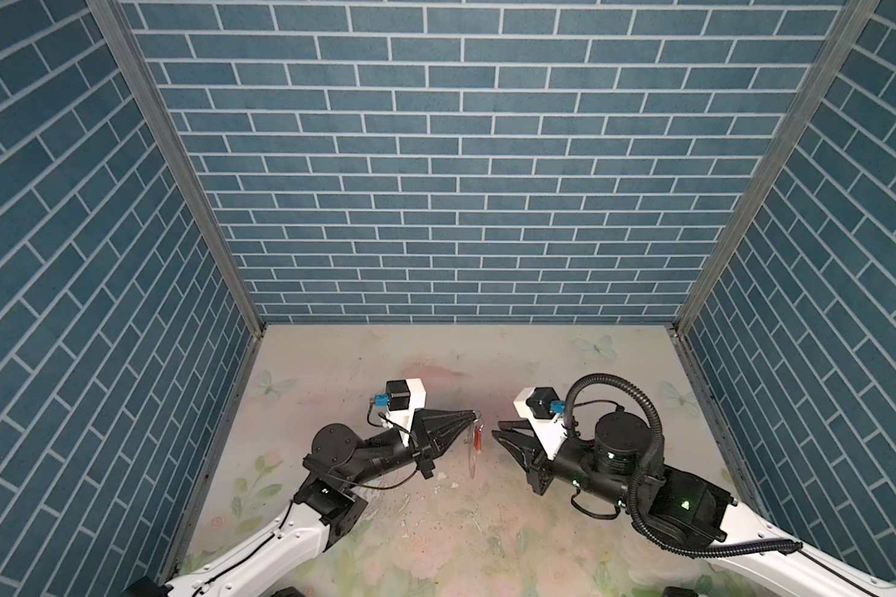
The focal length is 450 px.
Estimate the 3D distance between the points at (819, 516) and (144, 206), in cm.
135.8
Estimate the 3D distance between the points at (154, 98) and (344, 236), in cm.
41.6
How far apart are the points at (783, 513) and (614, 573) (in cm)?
38.6
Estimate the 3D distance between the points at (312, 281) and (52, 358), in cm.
60.7
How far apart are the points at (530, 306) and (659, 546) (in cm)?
82.8
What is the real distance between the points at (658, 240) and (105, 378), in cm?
115.3
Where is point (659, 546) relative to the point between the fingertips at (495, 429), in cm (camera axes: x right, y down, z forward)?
15.9, 10.0, -17.6
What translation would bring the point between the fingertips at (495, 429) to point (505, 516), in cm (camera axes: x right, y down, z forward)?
4.3, 20.9, 24.1
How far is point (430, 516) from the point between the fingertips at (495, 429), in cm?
33.7
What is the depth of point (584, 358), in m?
1.172
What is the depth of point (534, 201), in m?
0.987
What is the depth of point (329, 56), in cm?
77.3
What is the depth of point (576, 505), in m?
0.577
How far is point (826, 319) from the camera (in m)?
0.796
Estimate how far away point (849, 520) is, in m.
0.750
